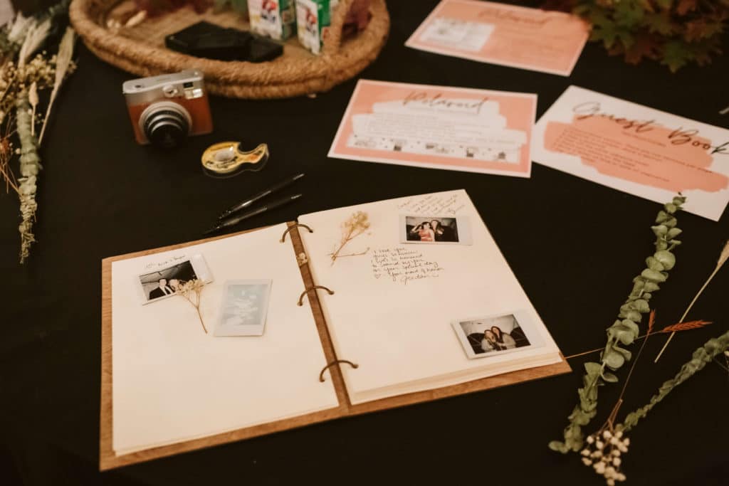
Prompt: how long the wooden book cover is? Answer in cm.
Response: ~46.2 centimetres

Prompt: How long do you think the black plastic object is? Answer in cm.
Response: ~17.1 centimetres

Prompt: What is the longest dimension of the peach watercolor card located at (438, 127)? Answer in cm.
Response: ~26.0 centimetres

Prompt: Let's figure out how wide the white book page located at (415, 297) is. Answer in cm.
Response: ~24.8 centimetres

